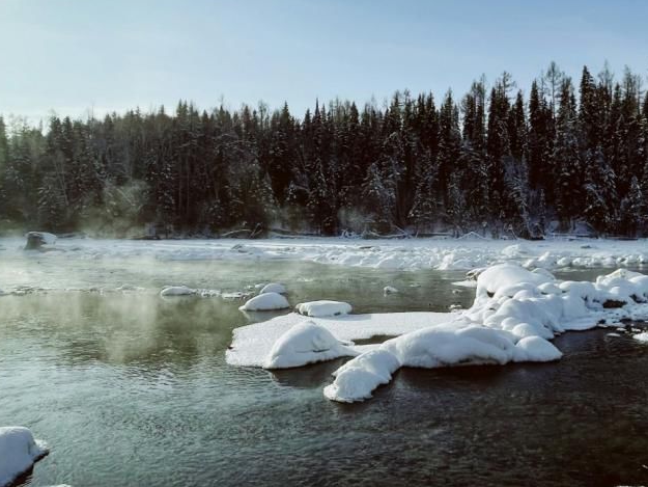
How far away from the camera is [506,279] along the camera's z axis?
75.5 feet

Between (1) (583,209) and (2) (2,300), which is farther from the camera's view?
(1) (583,209)

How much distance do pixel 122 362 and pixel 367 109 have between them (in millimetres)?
65187

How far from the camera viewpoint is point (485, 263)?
37996mm

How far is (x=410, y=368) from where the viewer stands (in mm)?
15131

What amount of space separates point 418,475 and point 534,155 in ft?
202

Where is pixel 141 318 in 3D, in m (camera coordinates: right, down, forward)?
(-6.34, 2.55, 23.40)

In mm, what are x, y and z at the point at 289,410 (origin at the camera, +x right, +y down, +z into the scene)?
(-543, 3243, 12421)

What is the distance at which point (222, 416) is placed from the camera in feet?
40.6

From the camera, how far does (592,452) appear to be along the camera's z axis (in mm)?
9346

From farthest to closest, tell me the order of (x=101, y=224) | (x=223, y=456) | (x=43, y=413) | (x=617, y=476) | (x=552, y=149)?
1. (x=101, y=224)
2. (x=552, y=149)
3. (x=43, y=413)
4. (x=223, y=456)
5. (x=617, y=476)

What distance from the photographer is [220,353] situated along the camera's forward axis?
17.4m

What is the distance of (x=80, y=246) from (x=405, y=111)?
131 ft

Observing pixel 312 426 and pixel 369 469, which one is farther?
pixel 312 426

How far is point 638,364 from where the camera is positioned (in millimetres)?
13927

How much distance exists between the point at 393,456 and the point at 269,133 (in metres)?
72.4

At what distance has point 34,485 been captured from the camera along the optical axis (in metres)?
9.88

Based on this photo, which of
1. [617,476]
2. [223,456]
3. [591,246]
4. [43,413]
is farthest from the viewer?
[591,246]

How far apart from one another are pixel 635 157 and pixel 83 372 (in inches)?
2221

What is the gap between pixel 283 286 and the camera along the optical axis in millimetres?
29954

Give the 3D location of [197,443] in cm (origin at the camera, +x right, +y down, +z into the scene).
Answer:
(-202, 335, 1111)

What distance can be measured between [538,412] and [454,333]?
3.93 meters

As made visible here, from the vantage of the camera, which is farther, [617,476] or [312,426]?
[312,426]
